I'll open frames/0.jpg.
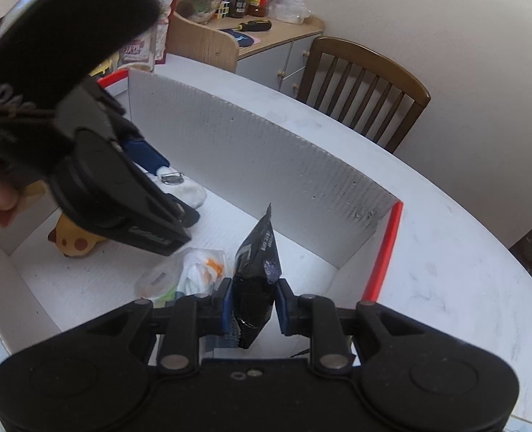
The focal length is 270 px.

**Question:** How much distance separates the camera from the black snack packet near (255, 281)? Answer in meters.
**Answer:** 0.123m

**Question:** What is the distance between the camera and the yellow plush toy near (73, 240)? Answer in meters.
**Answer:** 0.177m

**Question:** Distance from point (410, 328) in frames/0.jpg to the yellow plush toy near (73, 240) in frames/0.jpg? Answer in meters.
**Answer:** 0.226m

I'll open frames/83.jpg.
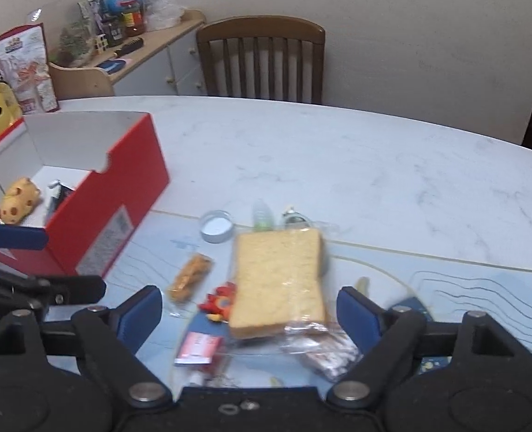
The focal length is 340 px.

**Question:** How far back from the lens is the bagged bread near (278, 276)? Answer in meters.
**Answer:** 0.289m

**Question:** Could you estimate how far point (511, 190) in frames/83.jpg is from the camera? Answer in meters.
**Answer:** 0.405m

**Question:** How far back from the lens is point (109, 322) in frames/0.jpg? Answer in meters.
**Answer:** 0.071m

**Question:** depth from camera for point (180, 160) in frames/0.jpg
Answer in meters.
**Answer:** 0.272m

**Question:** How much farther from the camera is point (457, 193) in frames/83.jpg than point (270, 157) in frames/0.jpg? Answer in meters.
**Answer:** 0.196m

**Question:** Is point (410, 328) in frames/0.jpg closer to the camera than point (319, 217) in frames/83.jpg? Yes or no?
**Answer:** yes

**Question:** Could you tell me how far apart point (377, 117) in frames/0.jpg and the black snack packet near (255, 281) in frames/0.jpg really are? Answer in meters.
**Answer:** 0.994m

